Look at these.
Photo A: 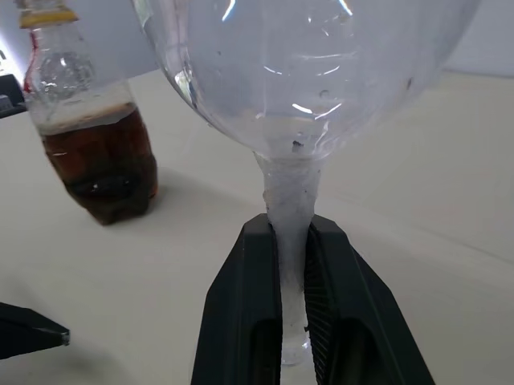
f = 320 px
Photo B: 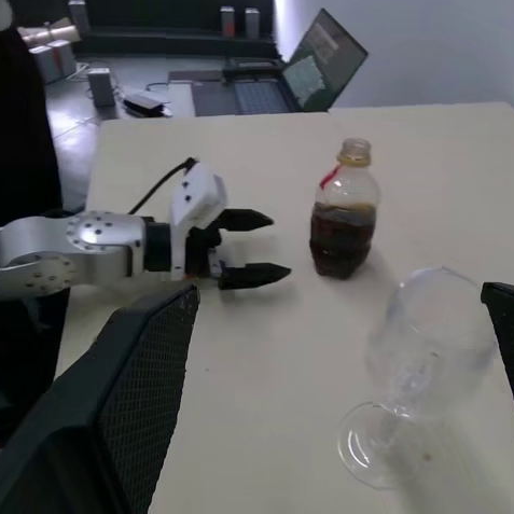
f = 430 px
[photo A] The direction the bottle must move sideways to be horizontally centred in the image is right.
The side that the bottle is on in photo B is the right.
